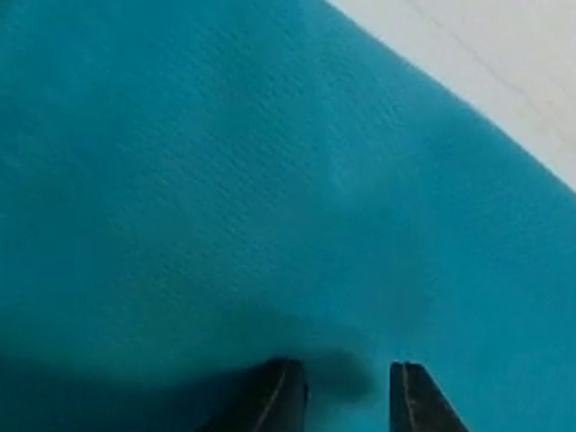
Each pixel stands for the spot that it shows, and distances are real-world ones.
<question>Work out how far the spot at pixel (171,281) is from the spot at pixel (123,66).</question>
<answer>Somewhere around 3.2 centimetres.</answer>
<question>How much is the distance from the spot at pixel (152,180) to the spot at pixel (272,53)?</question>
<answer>Around 2.5 centimetres.</answer>
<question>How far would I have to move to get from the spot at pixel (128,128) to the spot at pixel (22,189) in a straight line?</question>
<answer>Just about 1.6 centimetres.</answer>
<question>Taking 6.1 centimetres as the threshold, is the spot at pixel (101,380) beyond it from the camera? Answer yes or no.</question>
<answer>Yes</answer>
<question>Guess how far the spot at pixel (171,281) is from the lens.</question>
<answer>Looks like 13.0 centimetres.</answer>
